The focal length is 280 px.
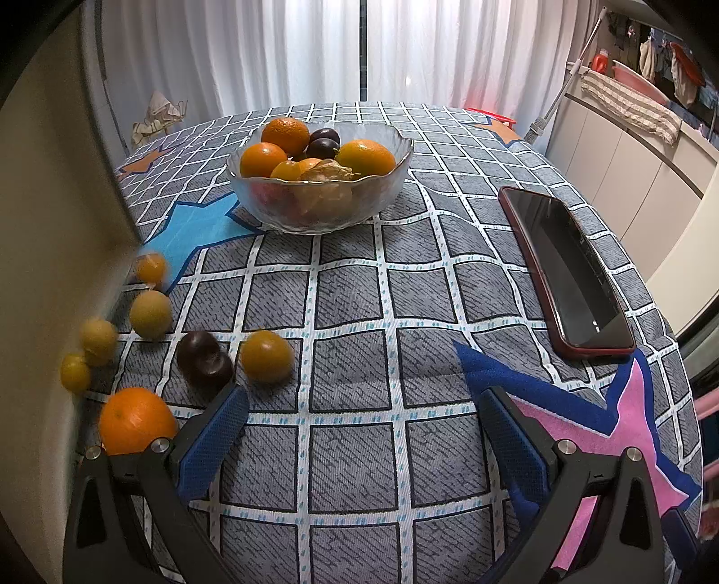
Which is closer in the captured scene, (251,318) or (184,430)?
(184,430)

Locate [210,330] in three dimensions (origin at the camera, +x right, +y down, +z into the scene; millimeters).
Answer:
(-80, 12, 131)

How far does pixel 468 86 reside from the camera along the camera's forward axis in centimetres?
107.1

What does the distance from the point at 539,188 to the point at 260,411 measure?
31.5 cm

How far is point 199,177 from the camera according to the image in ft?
0.800

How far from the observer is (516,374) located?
0.112 metres

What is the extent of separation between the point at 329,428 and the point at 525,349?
0.101 m

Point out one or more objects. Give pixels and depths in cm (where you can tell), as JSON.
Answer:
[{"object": "small yellow-orange fruit", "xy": [266, 355], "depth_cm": 10.4}, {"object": "dark plum", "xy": [204, 357], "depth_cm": 10.5}, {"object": "glass bowl", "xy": [320, 198]}, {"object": "phone", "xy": [567, 270], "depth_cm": 14.9}, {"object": "orange", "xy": [137, 420], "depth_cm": 7.8}]

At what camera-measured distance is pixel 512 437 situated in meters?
0.075

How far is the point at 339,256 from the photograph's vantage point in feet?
0.525

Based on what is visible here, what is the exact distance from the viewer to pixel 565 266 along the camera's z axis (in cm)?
15.2

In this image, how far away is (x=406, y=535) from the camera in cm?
7.8

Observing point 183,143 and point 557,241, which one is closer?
point 557,241

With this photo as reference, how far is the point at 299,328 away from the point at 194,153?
345mm

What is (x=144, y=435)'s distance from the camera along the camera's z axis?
7.8 cm

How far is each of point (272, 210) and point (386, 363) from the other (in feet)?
0.347

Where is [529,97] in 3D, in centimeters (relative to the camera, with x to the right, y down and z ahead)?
(98.9, -124.1, 105.4)

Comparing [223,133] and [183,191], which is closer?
[183,191]
